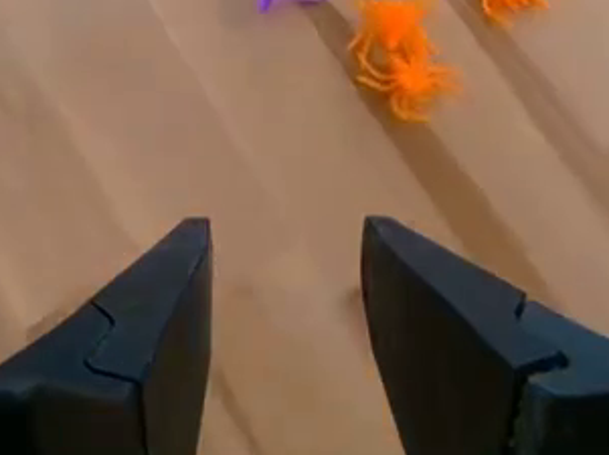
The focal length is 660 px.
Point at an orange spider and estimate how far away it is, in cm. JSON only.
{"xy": [393, 13], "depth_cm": 22.3}
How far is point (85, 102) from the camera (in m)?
0.22
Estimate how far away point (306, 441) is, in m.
0.20
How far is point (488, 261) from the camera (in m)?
0.21
